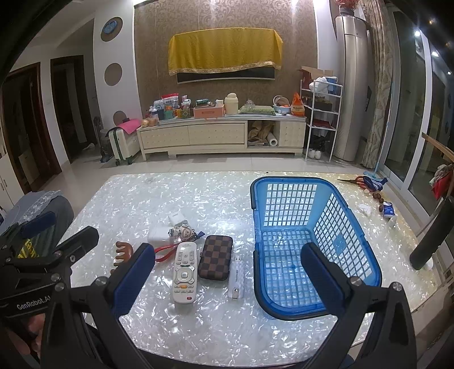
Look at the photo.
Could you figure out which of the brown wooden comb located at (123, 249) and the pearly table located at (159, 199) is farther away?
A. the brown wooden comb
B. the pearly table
B
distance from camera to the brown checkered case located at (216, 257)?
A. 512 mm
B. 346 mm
B
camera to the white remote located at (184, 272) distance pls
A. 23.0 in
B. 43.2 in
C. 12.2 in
C
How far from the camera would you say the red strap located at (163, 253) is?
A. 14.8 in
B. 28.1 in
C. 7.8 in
A
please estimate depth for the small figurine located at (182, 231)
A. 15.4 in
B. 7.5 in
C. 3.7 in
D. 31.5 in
A
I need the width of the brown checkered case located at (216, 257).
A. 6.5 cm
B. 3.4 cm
A
